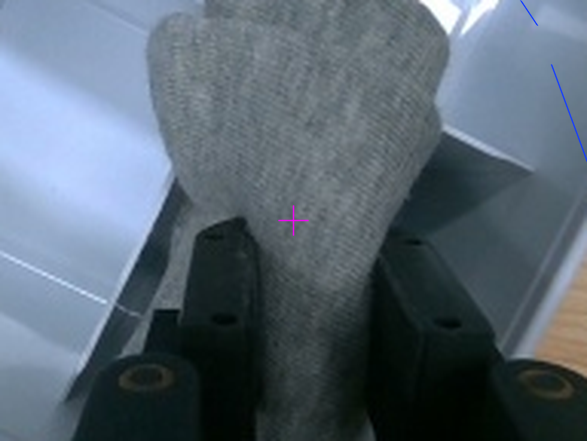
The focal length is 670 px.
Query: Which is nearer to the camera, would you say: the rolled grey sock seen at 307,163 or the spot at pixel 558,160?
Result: the rolled grey sock seen at 307,163
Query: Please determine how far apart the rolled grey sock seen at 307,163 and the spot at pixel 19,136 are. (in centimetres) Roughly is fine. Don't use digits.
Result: eleven centimetres
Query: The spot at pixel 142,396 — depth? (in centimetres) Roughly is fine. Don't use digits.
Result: seven centimetres
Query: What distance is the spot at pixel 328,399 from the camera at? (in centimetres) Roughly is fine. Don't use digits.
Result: nine centimetres
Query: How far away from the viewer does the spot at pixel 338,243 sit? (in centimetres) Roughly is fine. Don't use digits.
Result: nine centimetres
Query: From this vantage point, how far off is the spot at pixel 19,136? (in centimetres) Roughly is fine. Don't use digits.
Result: seventeen centimetres
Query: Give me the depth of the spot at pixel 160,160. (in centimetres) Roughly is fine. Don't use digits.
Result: seventeen centimetres
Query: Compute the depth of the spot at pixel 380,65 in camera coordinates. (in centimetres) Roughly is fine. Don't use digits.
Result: eight centimetres
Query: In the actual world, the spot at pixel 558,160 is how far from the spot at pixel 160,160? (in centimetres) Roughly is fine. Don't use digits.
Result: ten centimetres
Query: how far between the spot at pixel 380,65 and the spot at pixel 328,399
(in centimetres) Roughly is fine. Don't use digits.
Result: four centimetres
